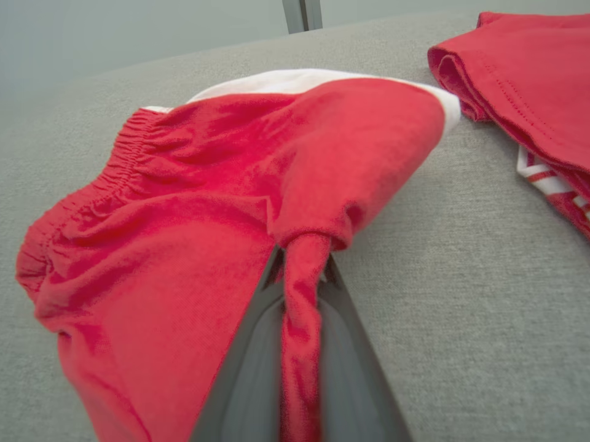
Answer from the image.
### Is pixel (522, 375) more distant from the camera than 0.066 metres? Answer in JSON.
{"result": true}

### the depth at pixel (86, 26), in metres? Answer in JSON.
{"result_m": 0.698}

### Camera distance of pixel (550, 330), in metres? Answer in JSON.
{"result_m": 0.114}

### What's the z-distance of pixel (542, 64) from the camera, in metres? Answer in JSON.
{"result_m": 0.171}

